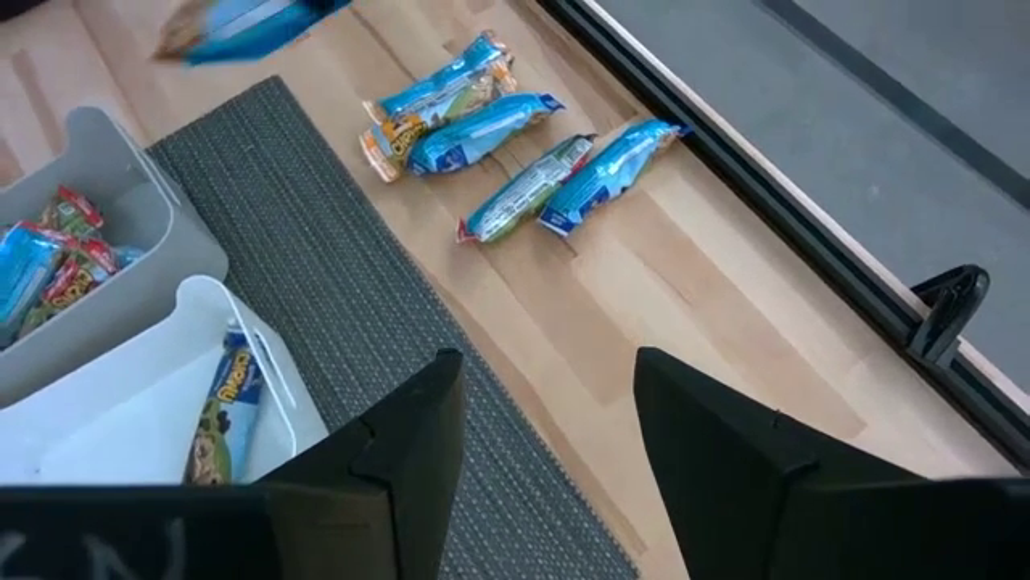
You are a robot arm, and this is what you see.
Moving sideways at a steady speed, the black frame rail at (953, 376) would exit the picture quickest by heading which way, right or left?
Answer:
right
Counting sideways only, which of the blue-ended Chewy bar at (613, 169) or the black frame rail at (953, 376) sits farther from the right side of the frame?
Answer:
the blue-ended Chewy bar
